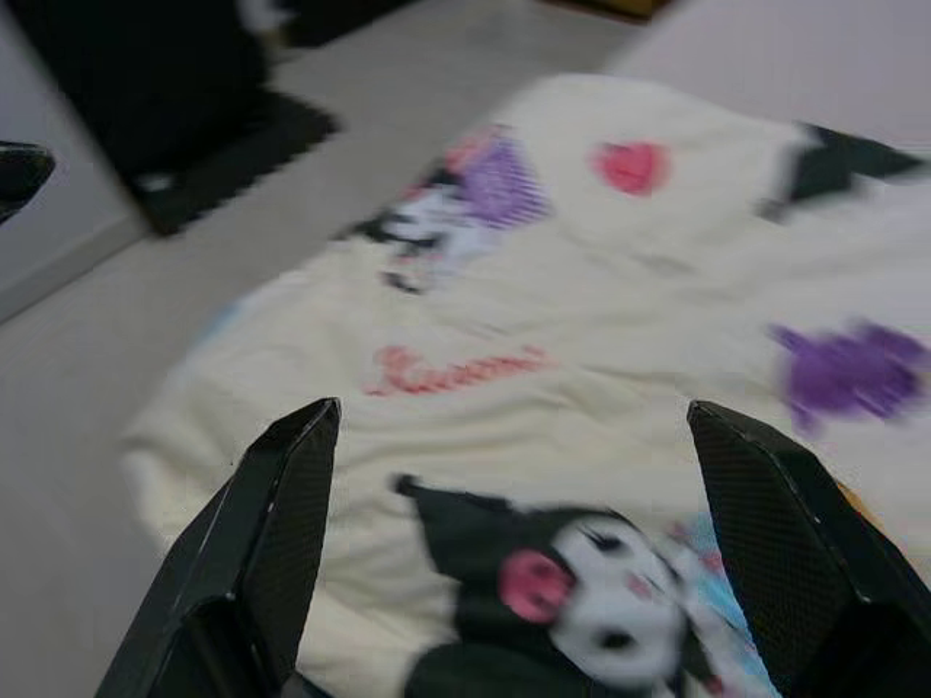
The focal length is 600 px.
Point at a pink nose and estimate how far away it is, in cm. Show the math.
Location: (534, 585)
Edge pixels: (502, 567), (561, 604)
Span in pixels = √((561 − 502)² + (604 − 567)²) = 70 px
Physical span ≈ 4.1 cm
Distance from the camera = focal length × physical span ÷ span in pixels = 600 × 4.1 ÷ 70 = 35.1 cm
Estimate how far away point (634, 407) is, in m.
0.449
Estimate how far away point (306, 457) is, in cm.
9.2
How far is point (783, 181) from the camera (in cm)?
55.0
